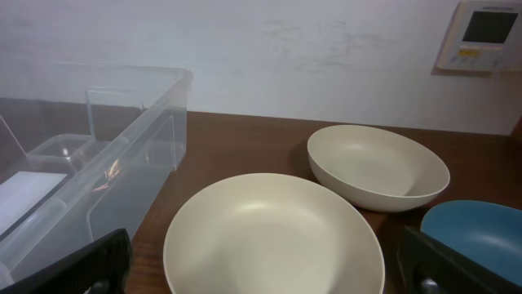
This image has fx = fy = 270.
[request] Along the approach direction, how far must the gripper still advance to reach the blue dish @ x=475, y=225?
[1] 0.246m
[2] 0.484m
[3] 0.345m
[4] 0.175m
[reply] 4
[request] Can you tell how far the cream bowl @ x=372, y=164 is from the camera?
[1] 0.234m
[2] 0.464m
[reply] 2
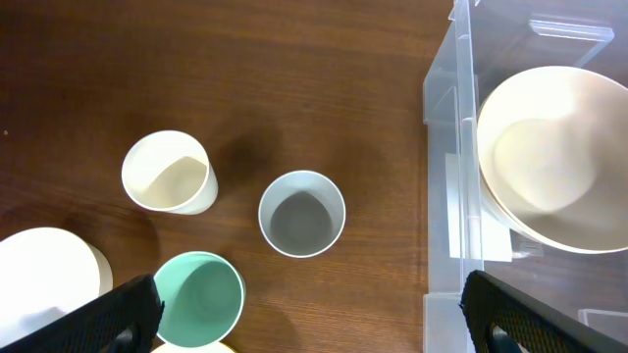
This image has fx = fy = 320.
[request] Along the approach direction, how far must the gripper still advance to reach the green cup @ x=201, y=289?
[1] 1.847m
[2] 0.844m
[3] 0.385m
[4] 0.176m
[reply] 4
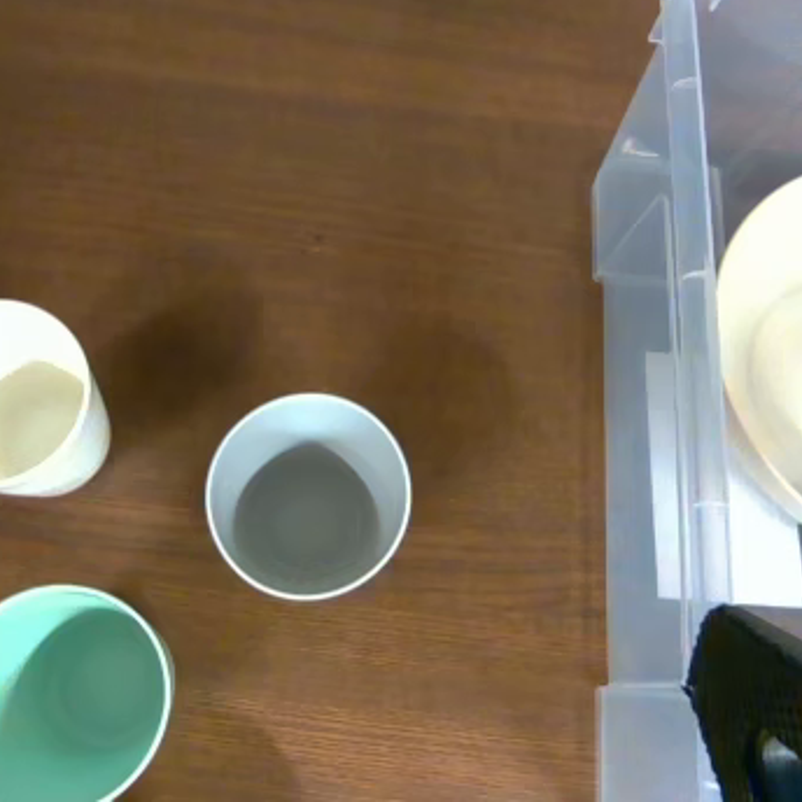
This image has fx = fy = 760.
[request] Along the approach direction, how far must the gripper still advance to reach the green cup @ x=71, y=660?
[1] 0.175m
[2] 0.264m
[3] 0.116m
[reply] 1
